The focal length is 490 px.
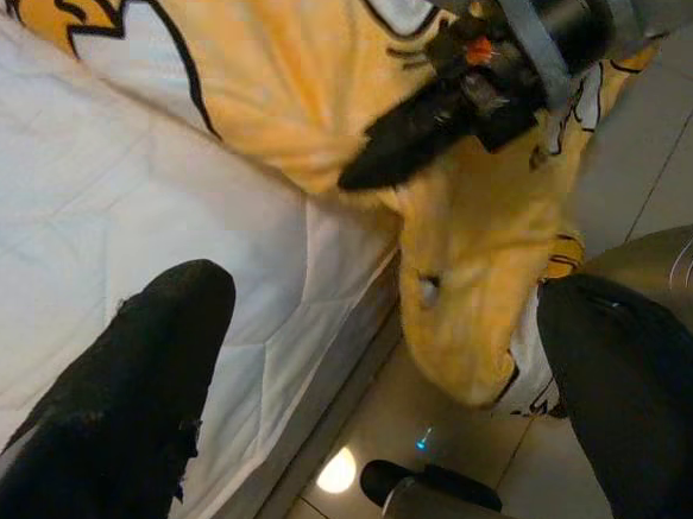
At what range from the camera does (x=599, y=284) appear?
9.0 cm

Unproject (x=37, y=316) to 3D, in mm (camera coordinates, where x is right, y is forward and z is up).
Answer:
(-177, 277, -33)

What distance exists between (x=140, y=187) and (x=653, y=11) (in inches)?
10.98

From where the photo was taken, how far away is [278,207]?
31.1cm

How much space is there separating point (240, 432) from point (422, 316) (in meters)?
0.165

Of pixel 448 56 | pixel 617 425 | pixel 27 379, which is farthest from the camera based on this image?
pixel 27 379

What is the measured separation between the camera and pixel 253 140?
286 millimetres

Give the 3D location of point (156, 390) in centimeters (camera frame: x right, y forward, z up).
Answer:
(-2.7, 6.8, -1.8)

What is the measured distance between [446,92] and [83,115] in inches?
9.28

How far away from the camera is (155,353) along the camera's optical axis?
0.228ft

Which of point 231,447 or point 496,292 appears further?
point 496,292

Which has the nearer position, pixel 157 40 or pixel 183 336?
pixel 183 336

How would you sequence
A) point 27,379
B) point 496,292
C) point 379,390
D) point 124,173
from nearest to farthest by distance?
point 27,379 → point 124,173 → point 496,292 → point 379,390

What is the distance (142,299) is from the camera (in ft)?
0.269

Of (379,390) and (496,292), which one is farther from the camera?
(379,390)

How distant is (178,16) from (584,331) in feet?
0.949

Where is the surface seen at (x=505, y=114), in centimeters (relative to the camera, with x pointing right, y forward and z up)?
(7.4, 22.3, 6.7)

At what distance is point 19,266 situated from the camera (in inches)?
11.22

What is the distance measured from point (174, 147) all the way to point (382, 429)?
0.615 meters

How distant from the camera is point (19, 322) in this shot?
0.275 meters

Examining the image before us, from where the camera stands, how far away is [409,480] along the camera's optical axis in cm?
49.7

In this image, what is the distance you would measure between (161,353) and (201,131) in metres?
0.265

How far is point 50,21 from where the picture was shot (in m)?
0.308
